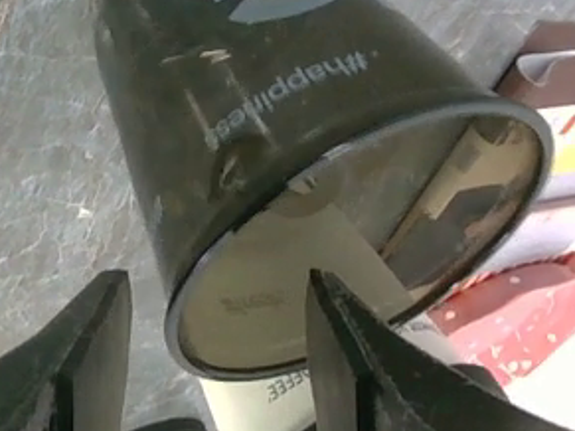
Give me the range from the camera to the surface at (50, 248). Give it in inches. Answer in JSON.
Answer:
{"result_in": 10.5}
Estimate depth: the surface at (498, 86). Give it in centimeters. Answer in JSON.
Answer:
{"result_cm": 32.3}
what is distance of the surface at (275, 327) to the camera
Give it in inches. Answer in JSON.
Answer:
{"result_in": 7.4}
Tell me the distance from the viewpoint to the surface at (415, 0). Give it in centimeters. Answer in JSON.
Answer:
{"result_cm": 25.7}
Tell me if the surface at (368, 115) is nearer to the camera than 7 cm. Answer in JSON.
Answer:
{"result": false}
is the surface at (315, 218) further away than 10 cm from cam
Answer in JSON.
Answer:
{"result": true}
